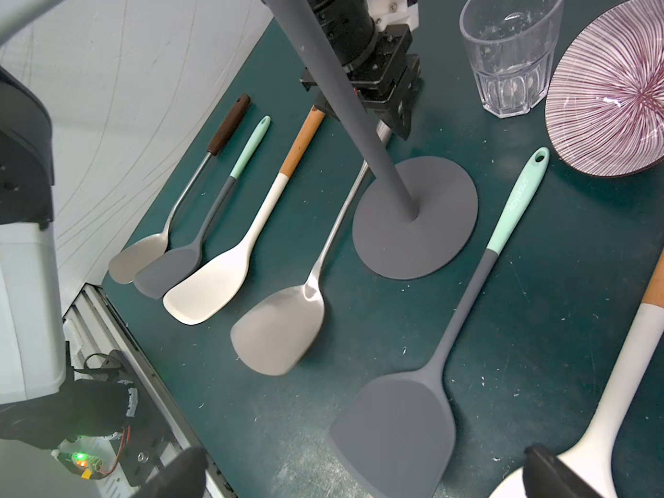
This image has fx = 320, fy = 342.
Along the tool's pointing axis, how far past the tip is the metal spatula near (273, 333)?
~9.8 inches
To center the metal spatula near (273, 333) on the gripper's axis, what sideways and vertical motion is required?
4.1 inches left, 5.1 inches down
